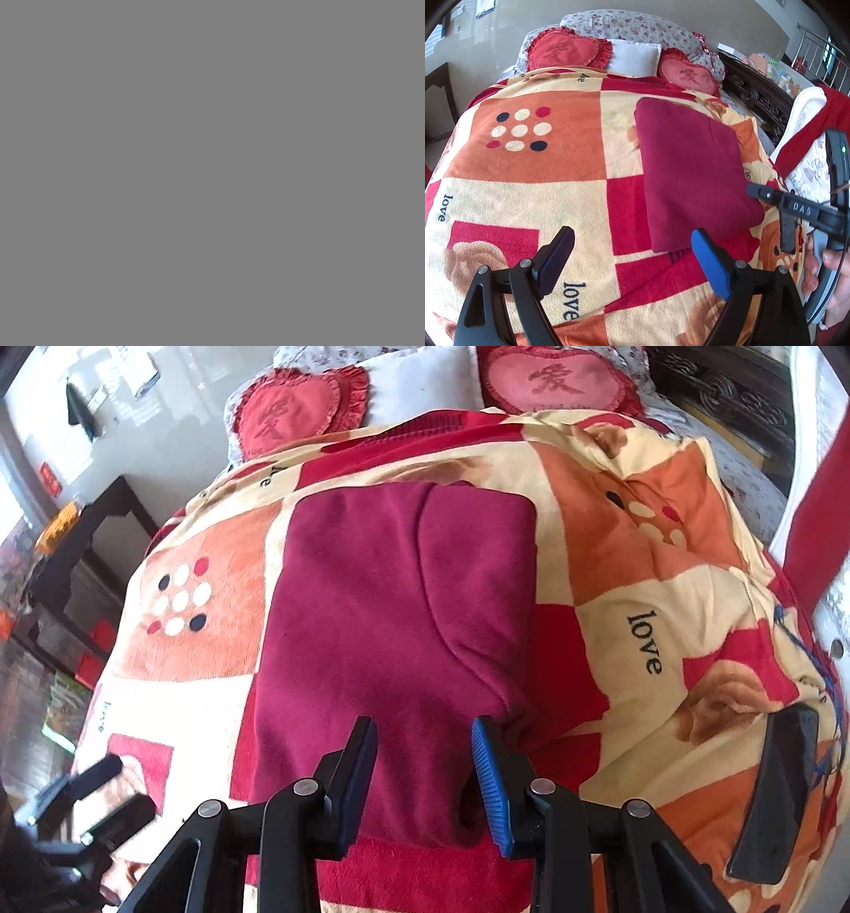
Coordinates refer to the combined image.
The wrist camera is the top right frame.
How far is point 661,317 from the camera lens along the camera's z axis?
148 millimetres

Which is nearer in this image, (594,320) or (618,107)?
(594,320)

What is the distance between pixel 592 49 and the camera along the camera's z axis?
1.936ft

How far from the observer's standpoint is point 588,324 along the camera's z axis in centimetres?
12.6

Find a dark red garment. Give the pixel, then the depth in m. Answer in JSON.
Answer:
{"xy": [693, 174], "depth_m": 0.225}

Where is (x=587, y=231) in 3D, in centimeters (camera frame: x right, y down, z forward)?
(-6.6, 7.8, 20.6)

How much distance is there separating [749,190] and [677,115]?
18.1 cm

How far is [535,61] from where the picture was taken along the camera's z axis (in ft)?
1.830

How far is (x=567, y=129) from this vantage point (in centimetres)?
29.7

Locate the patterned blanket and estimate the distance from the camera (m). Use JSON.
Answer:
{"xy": [530, 166], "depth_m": 0.243}

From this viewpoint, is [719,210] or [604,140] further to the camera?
[604,140]

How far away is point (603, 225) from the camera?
8.53 inches

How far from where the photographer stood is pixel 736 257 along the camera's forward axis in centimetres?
21.2

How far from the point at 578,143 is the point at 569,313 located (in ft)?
0.897

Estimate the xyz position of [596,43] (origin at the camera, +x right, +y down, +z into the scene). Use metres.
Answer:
(-0.182, -0.614, 0.593)

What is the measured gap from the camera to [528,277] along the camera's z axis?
5.4 cm

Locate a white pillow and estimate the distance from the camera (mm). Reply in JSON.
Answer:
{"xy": [634, 56], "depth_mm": 678}

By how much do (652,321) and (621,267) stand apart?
0.272 feet

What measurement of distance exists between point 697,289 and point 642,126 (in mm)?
263
